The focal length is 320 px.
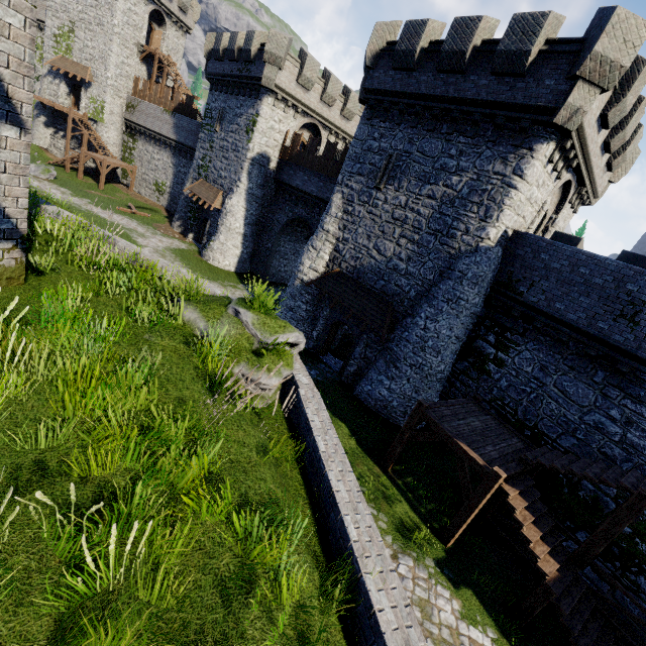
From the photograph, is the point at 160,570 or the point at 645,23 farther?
the point at 645,23

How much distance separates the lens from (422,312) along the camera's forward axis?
1483 cm

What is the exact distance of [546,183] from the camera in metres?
13.8

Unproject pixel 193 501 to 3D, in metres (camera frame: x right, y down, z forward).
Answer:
(-1.59, 2.18, 3.96)

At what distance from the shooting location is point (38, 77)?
4131 cm

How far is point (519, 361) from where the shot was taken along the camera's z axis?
13914 millimetres

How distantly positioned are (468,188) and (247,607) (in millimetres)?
15392

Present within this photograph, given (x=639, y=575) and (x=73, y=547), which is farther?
(x=639, y=575)

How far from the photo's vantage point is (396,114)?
16.3m

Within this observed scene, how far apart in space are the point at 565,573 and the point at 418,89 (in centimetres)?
1883

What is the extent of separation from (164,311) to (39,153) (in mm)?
47271

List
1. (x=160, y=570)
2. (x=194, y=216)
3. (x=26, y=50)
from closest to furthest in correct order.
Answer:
(x=160, y=570) → (x=26, y=50) → (x=194, y=216)

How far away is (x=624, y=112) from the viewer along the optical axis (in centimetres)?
1256

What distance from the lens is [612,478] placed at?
9.05m

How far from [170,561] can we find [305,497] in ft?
8.01

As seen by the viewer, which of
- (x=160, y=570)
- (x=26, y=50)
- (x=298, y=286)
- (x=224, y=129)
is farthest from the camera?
(x=224, y=129)

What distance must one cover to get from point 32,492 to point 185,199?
112ft

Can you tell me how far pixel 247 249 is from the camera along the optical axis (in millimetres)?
28688

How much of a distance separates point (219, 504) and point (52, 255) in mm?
7764

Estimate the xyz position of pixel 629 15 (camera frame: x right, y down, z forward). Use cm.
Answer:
(943, -946, 994)

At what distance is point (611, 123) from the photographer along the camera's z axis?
12.8 meters

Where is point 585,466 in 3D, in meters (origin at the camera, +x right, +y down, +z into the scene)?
(8.12, 4.44, 9.98)
